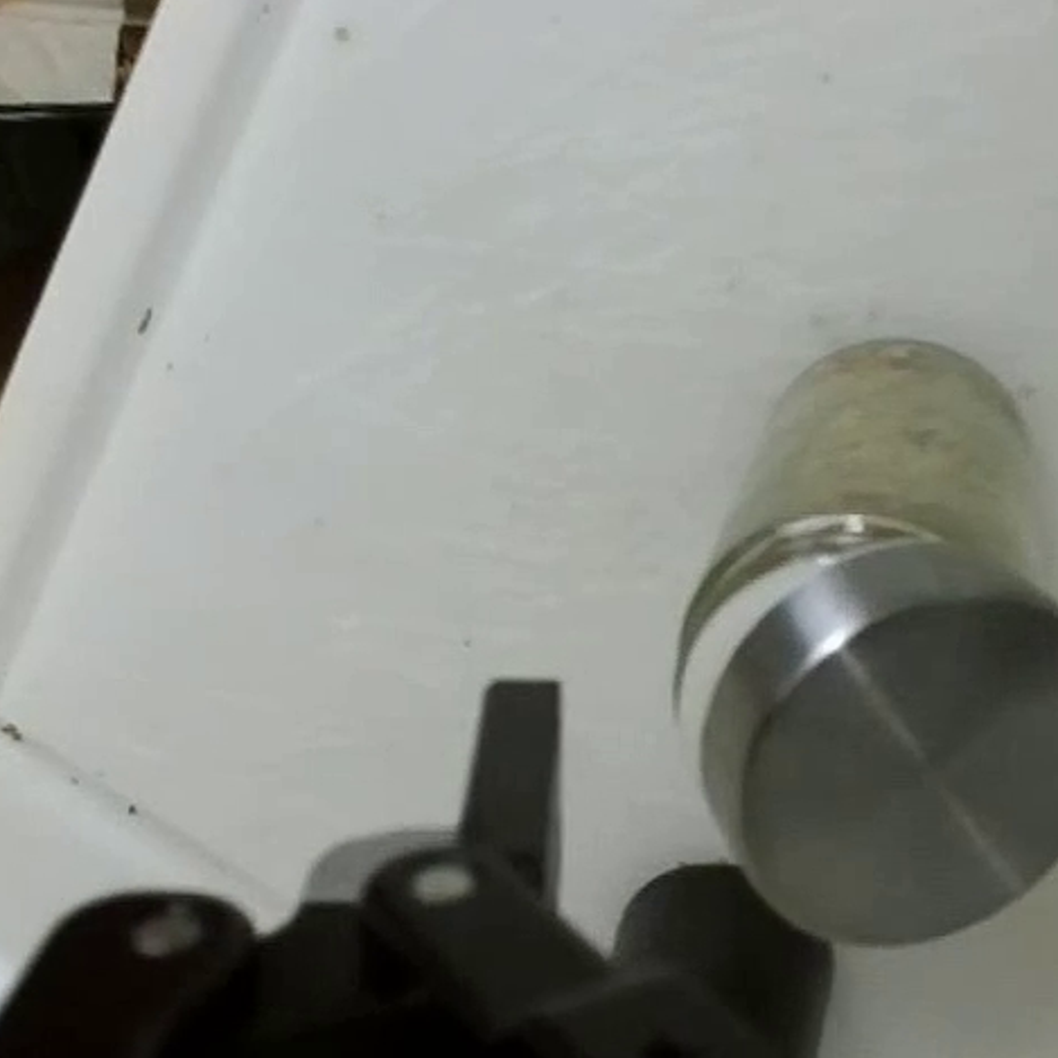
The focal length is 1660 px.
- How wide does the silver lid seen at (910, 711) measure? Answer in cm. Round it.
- Approximately 4 cm.
